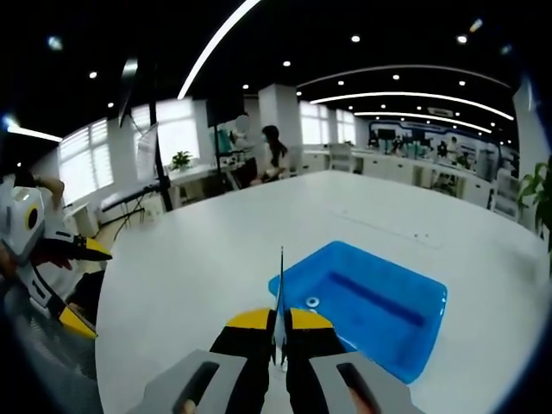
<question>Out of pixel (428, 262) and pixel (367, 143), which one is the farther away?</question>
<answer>pixel (367, 143)</answer>
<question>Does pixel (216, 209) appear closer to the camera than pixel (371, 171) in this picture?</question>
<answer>yes</answer>
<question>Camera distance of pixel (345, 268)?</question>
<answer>23.1 centimetres</answer>
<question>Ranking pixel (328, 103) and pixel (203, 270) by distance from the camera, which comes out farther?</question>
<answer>pixel (328, 103)</answer>
